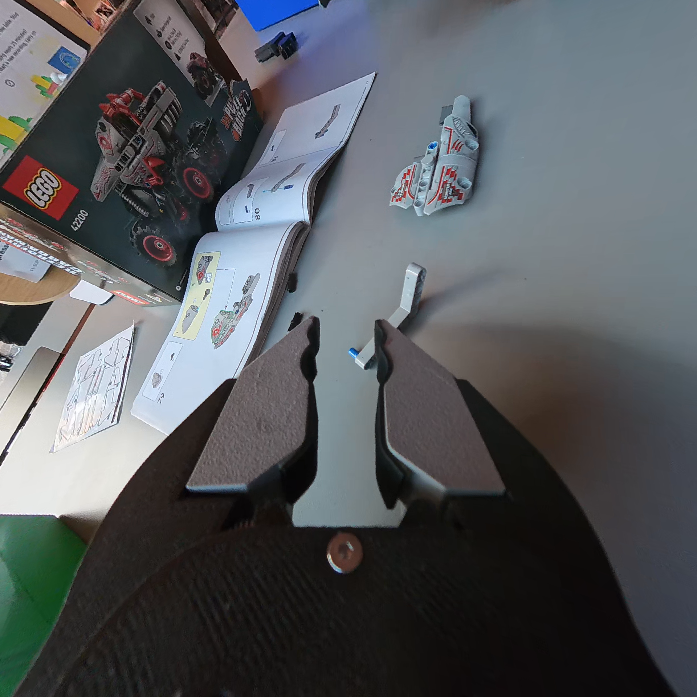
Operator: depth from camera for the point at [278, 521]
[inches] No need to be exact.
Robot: 2 in
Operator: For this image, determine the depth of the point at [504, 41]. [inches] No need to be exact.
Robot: 9 in
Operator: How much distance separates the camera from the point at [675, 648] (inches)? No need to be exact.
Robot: 3 in
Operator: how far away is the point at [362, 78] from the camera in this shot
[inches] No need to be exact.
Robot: 12 in
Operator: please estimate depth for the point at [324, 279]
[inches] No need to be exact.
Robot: 9 in
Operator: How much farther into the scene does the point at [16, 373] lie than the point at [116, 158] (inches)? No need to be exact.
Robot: 8 in
